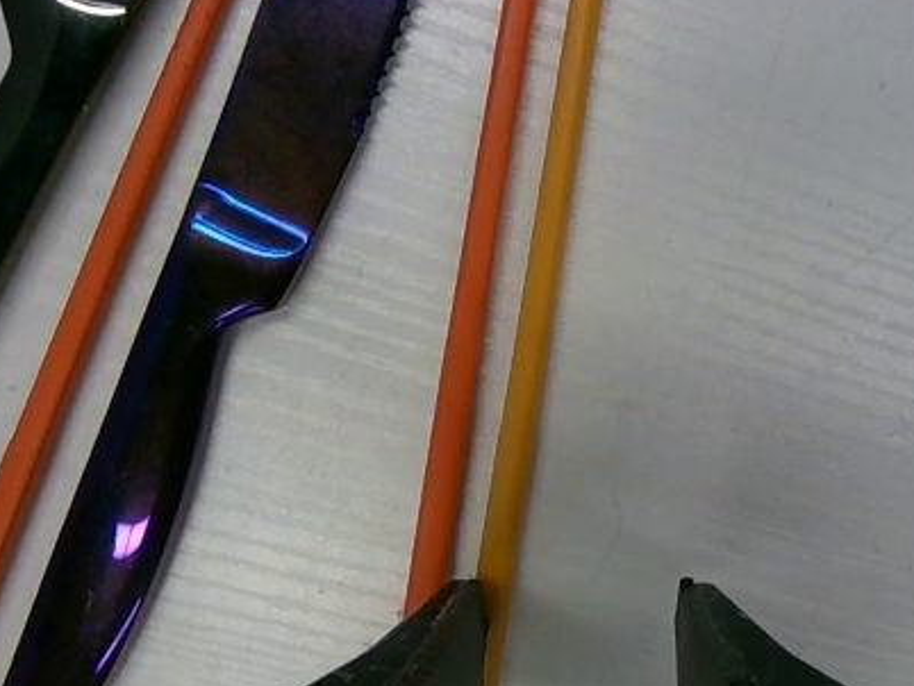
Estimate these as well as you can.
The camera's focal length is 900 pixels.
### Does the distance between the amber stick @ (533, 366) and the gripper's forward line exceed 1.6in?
No.

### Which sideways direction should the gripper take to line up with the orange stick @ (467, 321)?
Left.

